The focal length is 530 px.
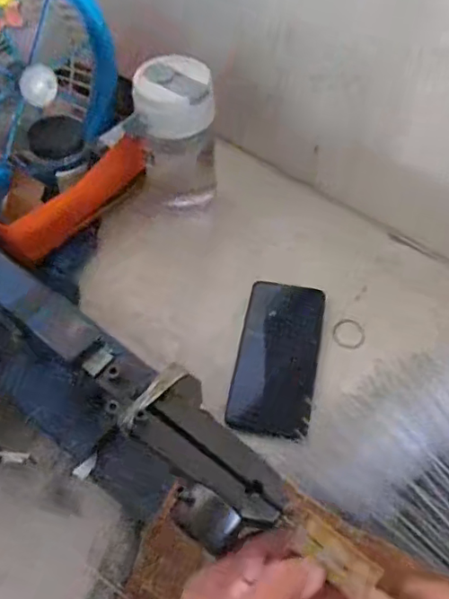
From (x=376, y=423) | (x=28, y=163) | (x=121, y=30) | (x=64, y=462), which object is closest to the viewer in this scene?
(x=376, y=423)

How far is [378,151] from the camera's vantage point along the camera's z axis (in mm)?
560

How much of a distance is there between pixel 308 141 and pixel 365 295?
0.186 m

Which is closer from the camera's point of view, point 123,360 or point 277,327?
point 123,360

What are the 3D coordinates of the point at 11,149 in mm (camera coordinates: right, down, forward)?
(-234, -164, 583)

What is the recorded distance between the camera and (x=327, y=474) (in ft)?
1.341

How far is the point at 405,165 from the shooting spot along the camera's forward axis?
1.807 feet

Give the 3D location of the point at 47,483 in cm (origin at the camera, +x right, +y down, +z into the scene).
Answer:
(-15.6, 16.2, 45.6)

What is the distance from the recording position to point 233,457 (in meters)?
0.399

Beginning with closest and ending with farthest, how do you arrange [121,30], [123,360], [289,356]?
1. [123,360]
2. [289,356]
3. [121,30]

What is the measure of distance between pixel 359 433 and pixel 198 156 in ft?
1.225

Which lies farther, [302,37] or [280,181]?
[280,181]

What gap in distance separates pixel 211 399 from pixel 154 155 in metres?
0.285

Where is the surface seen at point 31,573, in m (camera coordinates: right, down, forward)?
(-0.159, 0.226, 0.425)

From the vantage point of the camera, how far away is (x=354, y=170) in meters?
0.586

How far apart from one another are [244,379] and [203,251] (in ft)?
0.557

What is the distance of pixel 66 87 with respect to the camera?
642 millimetres

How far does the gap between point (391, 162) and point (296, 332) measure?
202 mm

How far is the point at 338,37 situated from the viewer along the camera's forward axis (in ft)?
1.716

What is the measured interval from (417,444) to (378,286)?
0.211 meters

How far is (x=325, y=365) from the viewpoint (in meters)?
0.512

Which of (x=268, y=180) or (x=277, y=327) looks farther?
(x=268, y=180)

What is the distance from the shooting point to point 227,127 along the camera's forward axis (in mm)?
630
